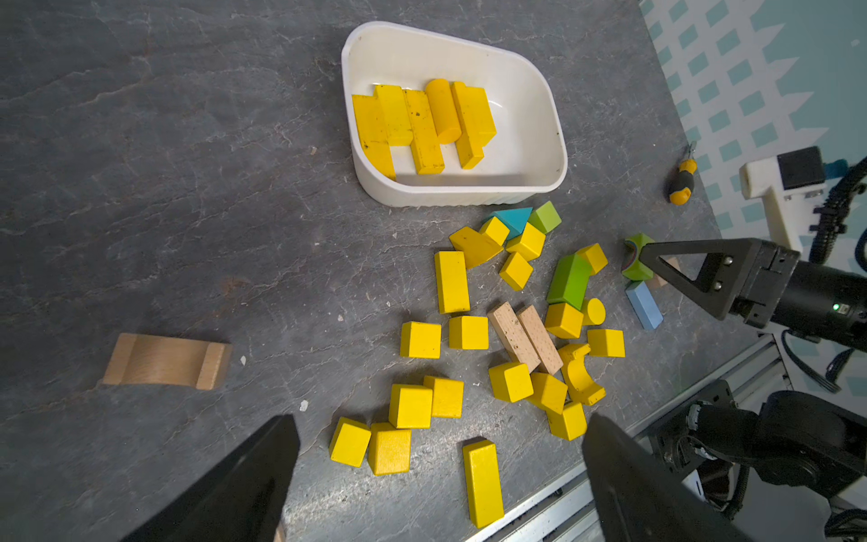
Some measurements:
Depth-wise, along the approach, the yellow block at pixel x=480, y=454 lies in front of the fingers by 11.7 cm.
The yellow cube at pixel x=350, y=439 sits 23.8 cm from the camera.
Looking down the gripper's axis, the fingertips are behind the green block at pixel x=573, y=272 by 26.0 cm.
Taken left-right from the claw, the yellow block at pixel x=480, y=454 is located 4.1 cm right.
In the camera picture, the vertical way to aim at the yellow cube at pixel x=350, y=439 is down.
Seen from the wrist camera, the green block at pixel x=573, y=272 is offset from the fingertips by 16.6 cm right.
Horizontally, the yellow cube at pixel x=350, y=439 is offset from the gripper to the left.
